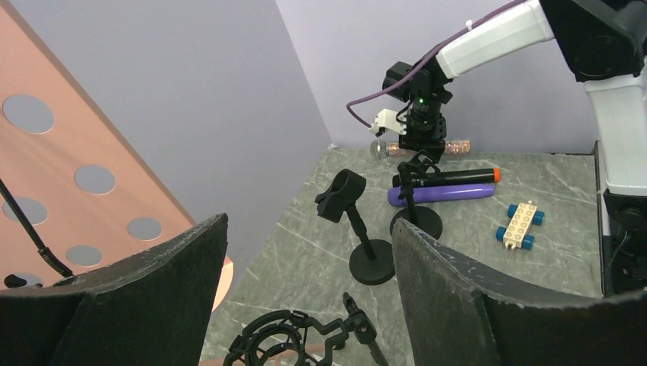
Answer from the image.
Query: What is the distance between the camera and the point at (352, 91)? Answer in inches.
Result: Close to 37.2 inches.
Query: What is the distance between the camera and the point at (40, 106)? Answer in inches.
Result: Close to 6.2 inches.
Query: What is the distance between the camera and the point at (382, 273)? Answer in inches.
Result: Close to 26.6 inches.
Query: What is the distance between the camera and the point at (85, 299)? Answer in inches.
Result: Close to 2.4 inches.
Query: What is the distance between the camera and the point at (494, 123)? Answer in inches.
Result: Close to 32.3 inches.
